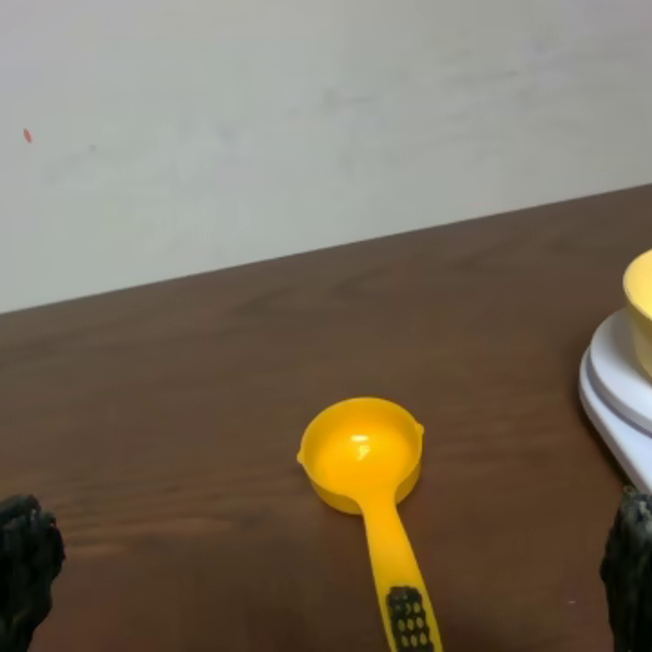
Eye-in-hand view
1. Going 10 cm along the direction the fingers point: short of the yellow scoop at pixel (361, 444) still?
yes
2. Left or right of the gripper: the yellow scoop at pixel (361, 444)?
right
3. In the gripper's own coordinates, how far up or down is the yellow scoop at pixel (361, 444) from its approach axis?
down: 13.6 cm
